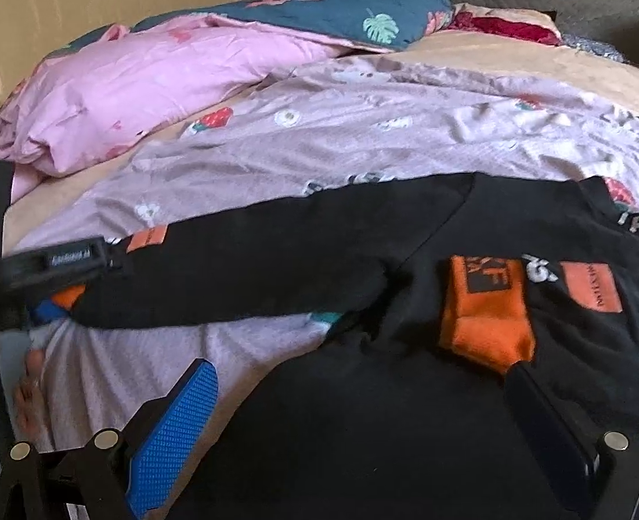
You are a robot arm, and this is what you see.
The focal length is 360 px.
[INFO] lilac bedspread in view: yes
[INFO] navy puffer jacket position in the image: not in this picture
[INFO] point (x=248, y=379) camera range: 18.6 centimeters
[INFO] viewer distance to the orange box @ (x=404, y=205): orange box not found
[INFO] point (x=143, y=284) z distance from camera: 25.7 centimeters
[INFO] more distant of the teal leaf-print pillow @ (x=364, y=6) / point (x=166, y=3): point (x=166, y=3)
